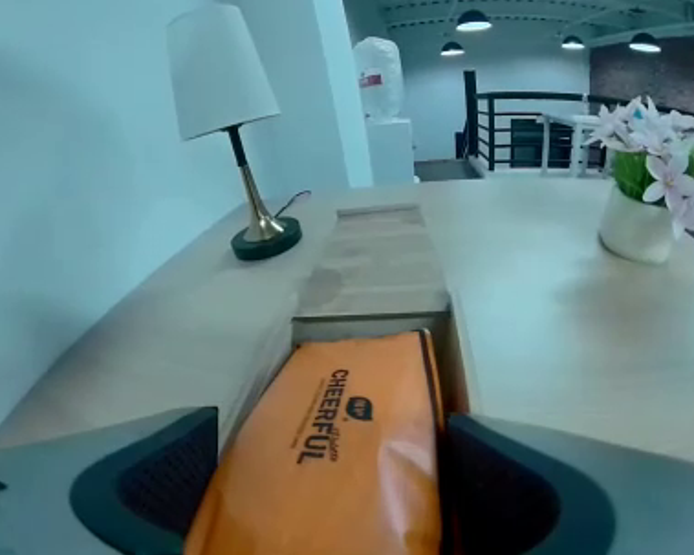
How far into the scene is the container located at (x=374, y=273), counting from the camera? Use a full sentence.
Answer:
As far as I can tell, the container located at (x=374, y=273) is 22.1 cm from the camera.
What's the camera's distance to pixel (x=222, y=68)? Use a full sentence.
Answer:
Pixel (x=222, y=68) is at a depth of 29.4 cm.
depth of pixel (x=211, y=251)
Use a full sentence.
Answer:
The range from the camera to pixel (x=211, y=251) is 51.2 cm.
